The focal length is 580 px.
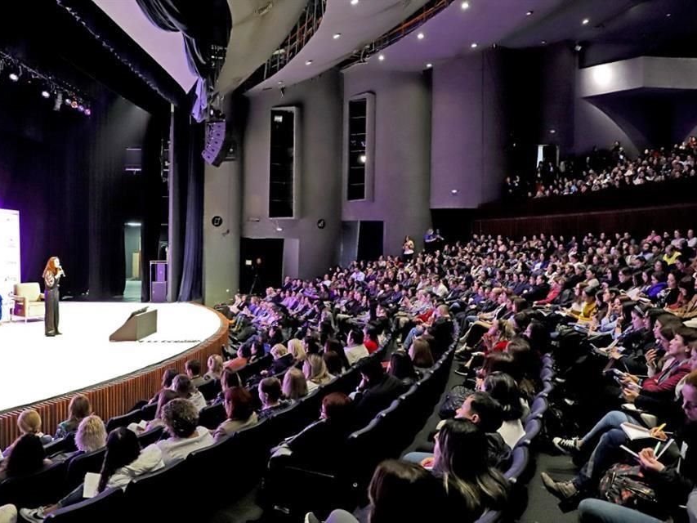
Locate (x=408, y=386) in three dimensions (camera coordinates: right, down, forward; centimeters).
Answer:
(40, 83, 383)

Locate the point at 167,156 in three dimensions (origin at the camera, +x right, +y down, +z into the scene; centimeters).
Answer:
(-499, -289, 1583)

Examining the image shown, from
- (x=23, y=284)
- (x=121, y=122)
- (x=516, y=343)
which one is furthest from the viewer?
(x=121, y=122)

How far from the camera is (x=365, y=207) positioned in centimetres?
1694

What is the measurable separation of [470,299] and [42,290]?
32.9 ft

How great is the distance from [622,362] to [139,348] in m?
5.20

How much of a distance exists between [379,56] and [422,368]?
12.8 m

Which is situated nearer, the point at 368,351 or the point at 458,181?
the point at 368,351

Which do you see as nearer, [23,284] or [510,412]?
[510,412]

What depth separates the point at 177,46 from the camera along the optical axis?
8.65 m

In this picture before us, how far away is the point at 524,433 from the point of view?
280cm

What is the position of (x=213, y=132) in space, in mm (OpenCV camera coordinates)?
(-2555, -2439, 10918)

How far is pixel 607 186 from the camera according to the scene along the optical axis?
11.9 meters

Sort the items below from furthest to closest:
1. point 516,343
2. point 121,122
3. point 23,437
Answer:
1. point 121,122
2. point 516,343
3. point 23,437

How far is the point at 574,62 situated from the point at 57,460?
16.7 m

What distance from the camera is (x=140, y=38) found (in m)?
8.04

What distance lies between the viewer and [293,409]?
3558 millimetres

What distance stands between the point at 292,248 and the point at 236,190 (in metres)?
2.33

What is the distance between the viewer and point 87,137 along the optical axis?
14029mm

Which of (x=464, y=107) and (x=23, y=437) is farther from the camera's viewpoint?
(x=464, y=107)

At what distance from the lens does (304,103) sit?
17.0 metres

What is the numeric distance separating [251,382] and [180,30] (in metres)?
3.89

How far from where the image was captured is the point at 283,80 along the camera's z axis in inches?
619
